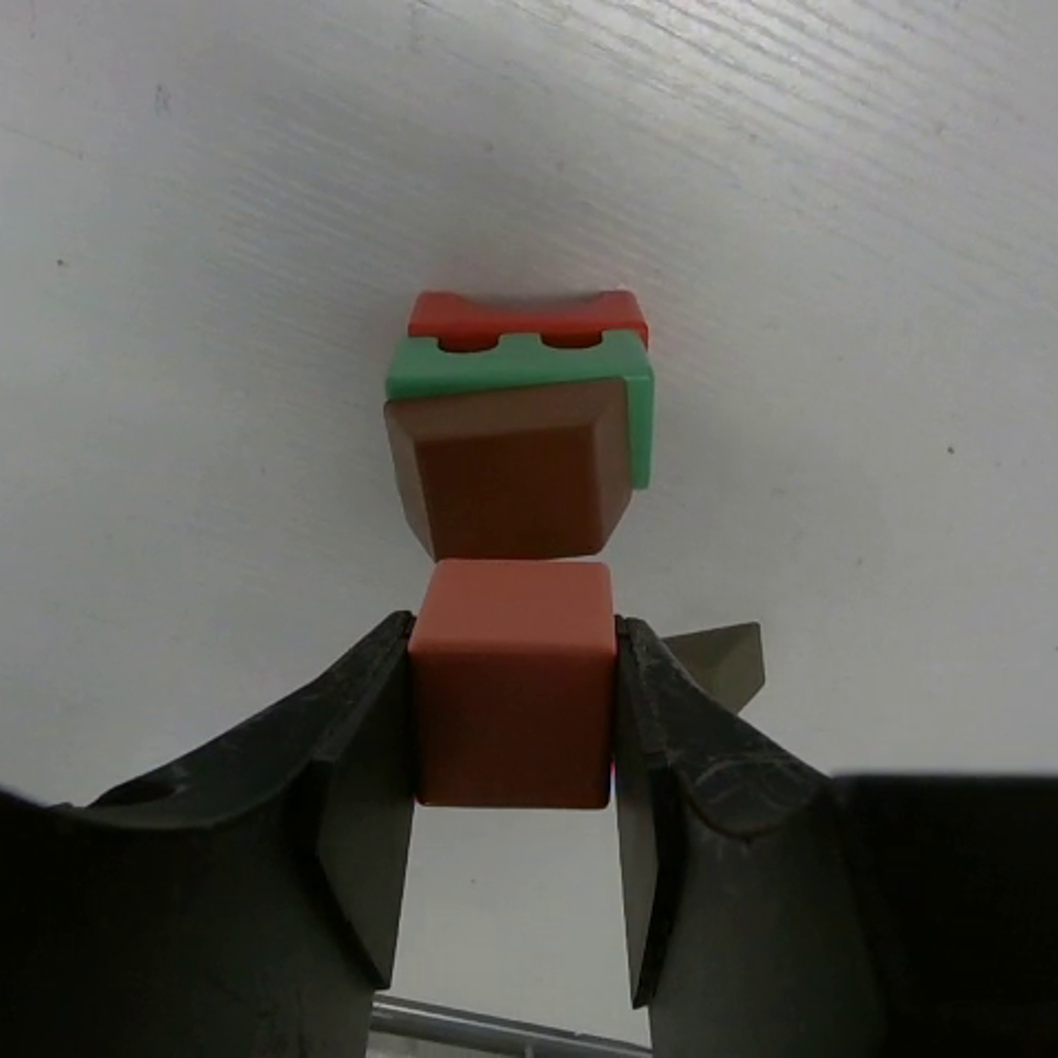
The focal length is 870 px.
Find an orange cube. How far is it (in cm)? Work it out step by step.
Position in the image: (514, 728)
Opposite edges: (512, 563), (512, 807)
Size in the image = 807 − 563 = 244 px
Physical size ≈ 3.8 cm
Distance = focal length × physical size / size in the image = 870 × 3.8 / 244 = 13.5 cm
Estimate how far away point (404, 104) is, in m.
0.211
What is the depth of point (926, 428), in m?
0.263
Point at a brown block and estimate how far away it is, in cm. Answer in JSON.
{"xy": [512, 474], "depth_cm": 17.2}
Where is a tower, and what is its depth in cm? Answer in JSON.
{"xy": [519, 419], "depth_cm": 17.0}
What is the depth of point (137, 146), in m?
0.214
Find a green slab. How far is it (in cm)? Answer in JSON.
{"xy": [523, 362], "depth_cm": 19.0}
